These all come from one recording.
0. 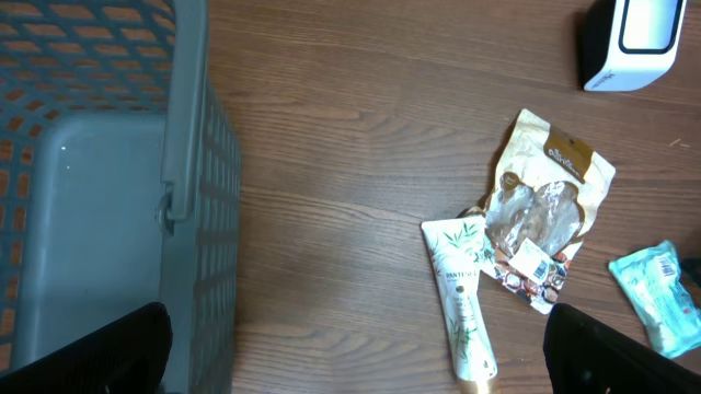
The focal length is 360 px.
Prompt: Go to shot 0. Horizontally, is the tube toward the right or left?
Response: right

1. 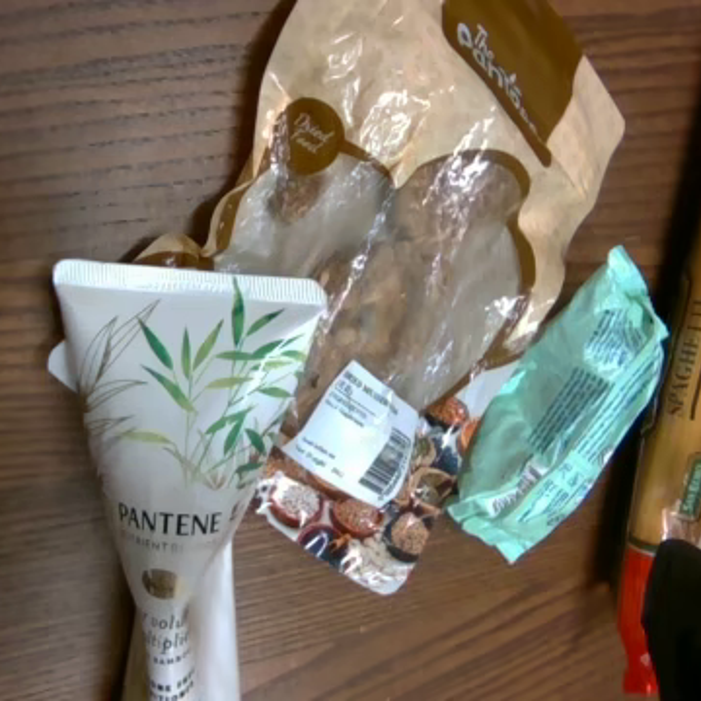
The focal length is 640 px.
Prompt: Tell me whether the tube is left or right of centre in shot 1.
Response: left

